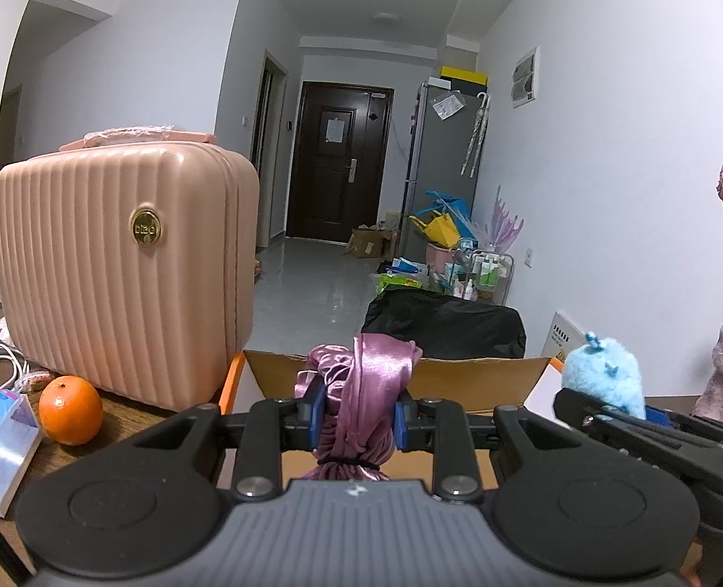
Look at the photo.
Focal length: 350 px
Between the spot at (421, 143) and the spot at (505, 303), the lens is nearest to the spot at (505, 303).
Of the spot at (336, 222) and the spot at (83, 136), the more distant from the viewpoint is the spot at (336, 222).
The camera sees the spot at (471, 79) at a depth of 2.42 m.
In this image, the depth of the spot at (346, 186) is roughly 4.36 m.
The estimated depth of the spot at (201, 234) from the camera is 0.23 m.
